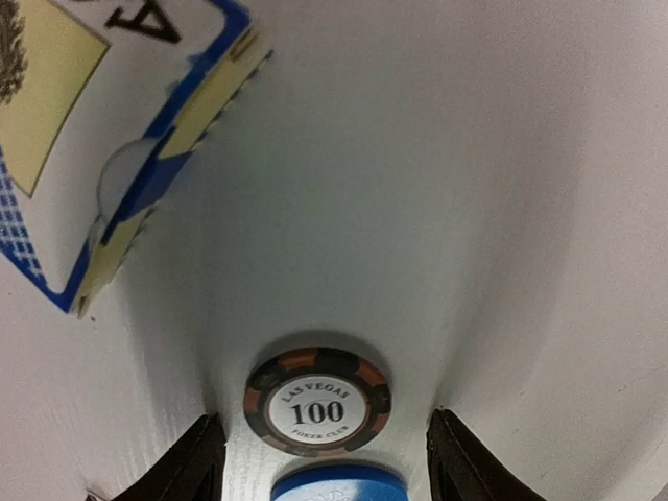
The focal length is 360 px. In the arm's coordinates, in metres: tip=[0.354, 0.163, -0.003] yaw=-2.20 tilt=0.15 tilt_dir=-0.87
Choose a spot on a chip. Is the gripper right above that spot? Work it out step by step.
Chip: at (318, 402)
Going straight down, the gripper lands at: (324, 431)
Gap right in the picture ≈ -0.002 m
Gap up in the picture ≈ 0.012 m
Picture right, in the arm's axes = (cos(yaw), sin(yaw)) = (cos(-2.20), sin(-2.20)) = (-0.589, -0.808)
Picture up, in the arm's axes = (-sin(yaw), cos(yaw)) = (0.808, -0.589)
Move = gap right * picture right + gap up * picture up = -0.002 * (-0.589, -0.808) + 0.012 * (0.808, -0.589) = (0.011, -0.005) m
Goal = tip + move = (0.354, 0.163) + (0.011, -0.005) = (0.365, 0.158) m
Length of the move = sqrt(0.011^2 + (-0.005)^2) = 0.012 m
Lined up (within 0.02 m)? 0.012 < 0.02, so yes
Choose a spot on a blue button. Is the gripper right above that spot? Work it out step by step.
Blue button: at (339, 482)
Going straight down, the gripper lands at: (324, 431)
Gap right in the picture ≈ 0.004 m
Gap up in the picture ≈ -0.021 m
Picture right, in the arm's axes = (cos(yaw), sin(yaw)) = (cos(-2.20), sin(-2.20)) = (-0.589, -0.808)
Picture up, in the arm's axes = (-sin(yaw), cos(yaw)) = (0.808, -0.589)
Move = gap right * picture right + gap up * picture up = 0.004 * (-0.589, -0.808) + (-0.021) * (0.808, -0.589) = (-0.019, 0.009) m
Goal = tip + move = (0.354, 0.163) + (-0.019, 0.009) = (0.335, 0.172) m
Length of the move = sqrt((-0.019)^2 + 0.009^2) = 0.021 m
Lined up (within 0.02 m)? 0.021 >= 0.02, so no
